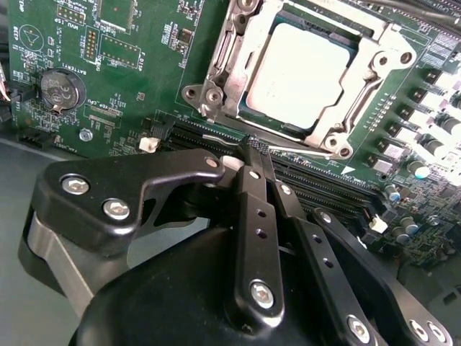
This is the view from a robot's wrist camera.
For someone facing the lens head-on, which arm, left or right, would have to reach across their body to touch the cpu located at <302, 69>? Right.
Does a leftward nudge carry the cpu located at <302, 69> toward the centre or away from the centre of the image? Toward the centre.
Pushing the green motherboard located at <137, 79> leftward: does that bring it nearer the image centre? No.
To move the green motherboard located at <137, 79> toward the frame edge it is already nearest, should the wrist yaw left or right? Right.
